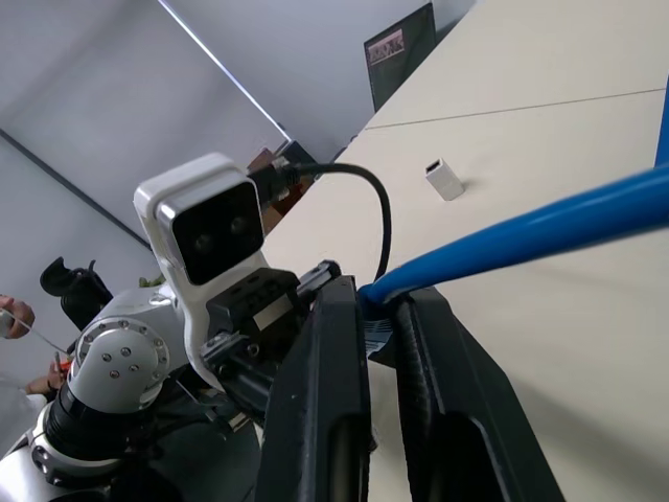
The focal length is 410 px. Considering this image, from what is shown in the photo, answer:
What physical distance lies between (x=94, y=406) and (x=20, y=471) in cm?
6.5

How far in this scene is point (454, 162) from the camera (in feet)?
1.358

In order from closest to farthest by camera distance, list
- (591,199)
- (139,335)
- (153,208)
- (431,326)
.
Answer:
1. (591,199)
2. (431,326)
3. (153,208)
4. (139,335)

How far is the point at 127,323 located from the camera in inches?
9.22

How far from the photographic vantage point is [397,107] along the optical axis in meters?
0.663

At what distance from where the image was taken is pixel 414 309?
2.99 inches

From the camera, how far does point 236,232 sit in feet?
0.580

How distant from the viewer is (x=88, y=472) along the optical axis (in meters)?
0.257

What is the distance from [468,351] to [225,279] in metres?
0.140

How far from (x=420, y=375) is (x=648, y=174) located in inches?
1.59

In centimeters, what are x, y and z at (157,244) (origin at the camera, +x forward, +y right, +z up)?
(16.8, -7.1, 0.3)

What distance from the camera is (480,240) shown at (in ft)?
0.200

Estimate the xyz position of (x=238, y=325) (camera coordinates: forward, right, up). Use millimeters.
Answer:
(168, -37, -30)

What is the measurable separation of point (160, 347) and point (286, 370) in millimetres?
203

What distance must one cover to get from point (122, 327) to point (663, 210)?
249 mm

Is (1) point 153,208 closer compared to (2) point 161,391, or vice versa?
(1) point 153,208

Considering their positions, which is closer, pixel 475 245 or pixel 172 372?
pixel 475 245

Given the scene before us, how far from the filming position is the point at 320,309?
3.03 inches

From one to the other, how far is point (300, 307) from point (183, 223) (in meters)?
0.061

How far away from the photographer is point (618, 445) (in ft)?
0.535

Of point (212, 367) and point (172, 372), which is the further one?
point (172, 372)

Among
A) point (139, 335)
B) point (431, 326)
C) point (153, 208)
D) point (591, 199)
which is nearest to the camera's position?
point (591, 199)

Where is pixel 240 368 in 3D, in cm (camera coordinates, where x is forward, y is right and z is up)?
(16.3, -3.5, -4.6)
